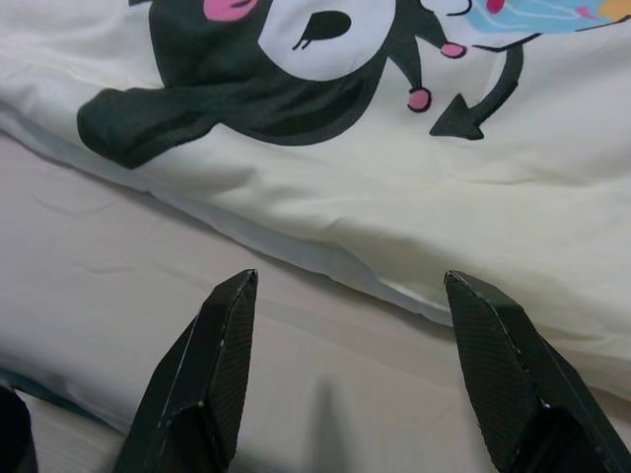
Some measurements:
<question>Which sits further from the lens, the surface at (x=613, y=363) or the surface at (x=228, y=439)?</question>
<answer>surface at (x=613, y=363)</answer>
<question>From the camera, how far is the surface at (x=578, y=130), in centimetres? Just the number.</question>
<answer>15.6</answer>
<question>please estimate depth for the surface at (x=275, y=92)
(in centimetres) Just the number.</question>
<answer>19.4</answer>
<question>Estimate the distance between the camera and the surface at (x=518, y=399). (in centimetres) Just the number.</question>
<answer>7.2</answer>
